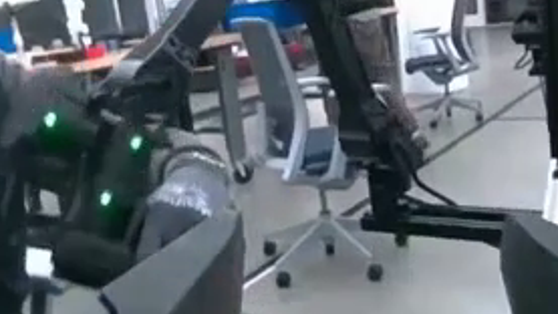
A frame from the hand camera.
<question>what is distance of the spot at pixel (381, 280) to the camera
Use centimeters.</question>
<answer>267 cm</answer>
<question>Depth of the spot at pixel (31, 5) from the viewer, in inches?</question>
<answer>140 in</answer>
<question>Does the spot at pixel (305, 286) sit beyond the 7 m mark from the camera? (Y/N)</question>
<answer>N</answer>
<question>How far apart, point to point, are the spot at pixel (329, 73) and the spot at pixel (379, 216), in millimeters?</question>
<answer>212 mm</answer>
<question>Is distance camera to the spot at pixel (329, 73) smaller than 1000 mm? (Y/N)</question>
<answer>Y</answer>
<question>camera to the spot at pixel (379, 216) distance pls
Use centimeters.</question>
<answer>87 cm</answer>
